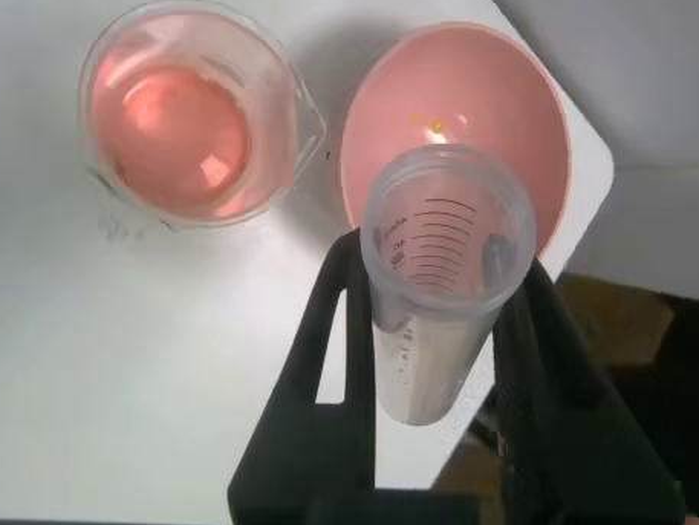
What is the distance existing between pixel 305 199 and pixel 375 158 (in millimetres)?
50

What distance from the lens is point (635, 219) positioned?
491 mm

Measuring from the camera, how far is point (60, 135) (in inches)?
10.17

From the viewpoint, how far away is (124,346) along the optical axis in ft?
0.930

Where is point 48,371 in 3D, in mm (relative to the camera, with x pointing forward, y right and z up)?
(271, -158, -57)

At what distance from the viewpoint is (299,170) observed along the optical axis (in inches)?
12.06

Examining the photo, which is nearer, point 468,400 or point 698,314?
point 468,400

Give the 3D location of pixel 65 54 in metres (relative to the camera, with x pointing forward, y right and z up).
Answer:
(0.255, -0.139, 0.102)

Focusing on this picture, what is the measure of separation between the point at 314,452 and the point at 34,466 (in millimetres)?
273

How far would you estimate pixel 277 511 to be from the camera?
0.212ft

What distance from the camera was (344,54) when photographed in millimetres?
307

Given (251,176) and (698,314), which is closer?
(251,176)

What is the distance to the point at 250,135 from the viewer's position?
0.292 meters

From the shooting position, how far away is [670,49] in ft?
0.943

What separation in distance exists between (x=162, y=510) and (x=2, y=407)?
107 millimetres

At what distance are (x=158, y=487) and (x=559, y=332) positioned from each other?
0.952ft

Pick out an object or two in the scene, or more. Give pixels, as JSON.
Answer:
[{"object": "clear graduated test tube", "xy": [447, 253]}]

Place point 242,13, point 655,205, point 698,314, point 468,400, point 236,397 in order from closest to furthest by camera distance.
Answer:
point 242,13 < point 236,397 < point 468,400 < point 655,205 < point 698,314
